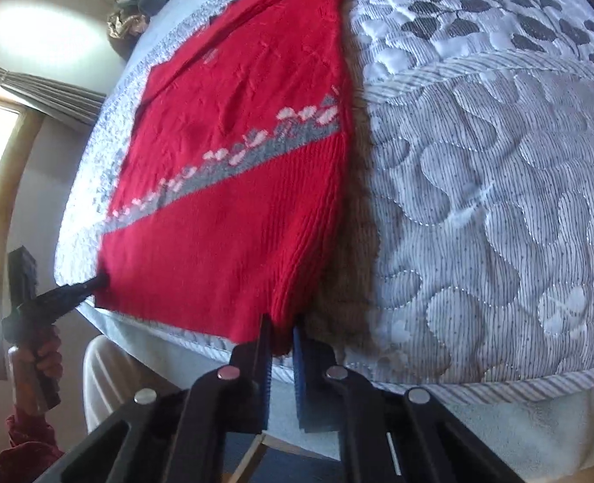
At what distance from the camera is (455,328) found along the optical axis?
0.088 metres

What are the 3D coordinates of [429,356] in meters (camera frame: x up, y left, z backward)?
(-0.045, -0.054, -0.092)

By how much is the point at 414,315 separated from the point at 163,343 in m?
0.218

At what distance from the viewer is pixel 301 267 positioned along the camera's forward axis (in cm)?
12.1

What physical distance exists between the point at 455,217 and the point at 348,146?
6.3 centimetres

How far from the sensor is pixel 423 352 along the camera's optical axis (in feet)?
0.306

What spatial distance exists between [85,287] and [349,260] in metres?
0.336

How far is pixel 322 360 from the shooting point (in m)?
0.085

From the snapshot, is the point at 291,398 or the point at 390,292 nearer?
the point at 390,292

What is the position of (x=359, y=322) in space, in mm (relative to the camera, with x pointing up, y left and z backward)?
(-35, -28, -112)

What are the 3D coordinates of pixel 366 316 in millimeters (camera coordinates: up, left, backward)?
(-32, -31, -111)

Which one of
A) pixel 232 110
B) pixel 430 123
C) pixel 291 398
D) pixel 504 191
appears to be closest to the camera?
pixel 504 191

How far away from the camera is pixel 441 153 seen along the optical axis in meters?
0.102

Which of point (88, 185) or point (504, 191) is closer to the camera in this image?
point (504, 191)

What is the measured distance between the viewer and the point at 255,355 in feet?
0.280

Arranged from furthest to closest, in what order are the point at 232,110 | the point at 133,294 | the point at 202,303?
the point at 133,294, the point at 232,110, the point at 202,303

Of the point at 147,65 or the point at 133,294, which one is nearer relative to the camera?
the point at 133,294

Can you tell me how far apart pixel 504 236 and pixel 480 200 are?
0.058ft

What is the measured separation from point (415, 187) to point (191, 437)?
119 millimetres

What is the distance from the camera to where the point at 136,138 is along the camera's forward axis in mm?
365

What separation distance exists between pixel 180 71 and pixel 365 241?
16.61 inches

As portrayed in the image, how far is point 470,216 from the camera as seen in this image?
92 millimetres

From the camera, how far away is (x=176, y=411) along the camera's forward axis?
0.195ft
